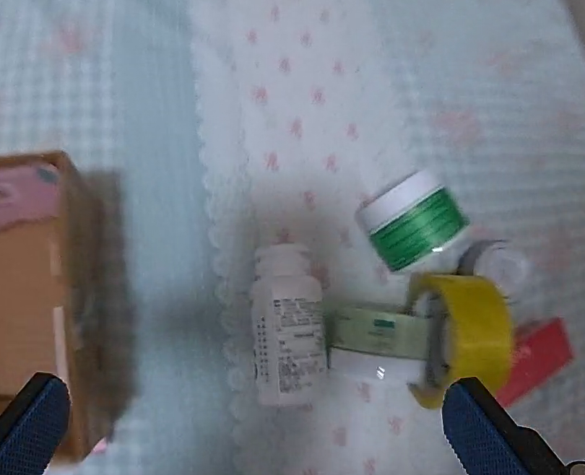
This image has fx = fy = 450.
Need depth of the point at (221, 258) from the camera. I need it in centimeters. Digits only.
33.2

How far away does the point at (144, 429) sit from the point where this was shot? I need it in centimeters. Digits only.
29.4

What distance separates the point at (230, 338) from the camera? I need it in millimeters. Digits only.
321

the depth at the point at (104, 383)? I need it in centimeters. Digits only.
29.2

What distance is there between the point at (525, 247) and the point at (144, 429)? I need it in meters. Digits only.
0.365

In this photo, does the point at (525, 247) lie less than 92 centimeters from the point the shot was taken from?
yes

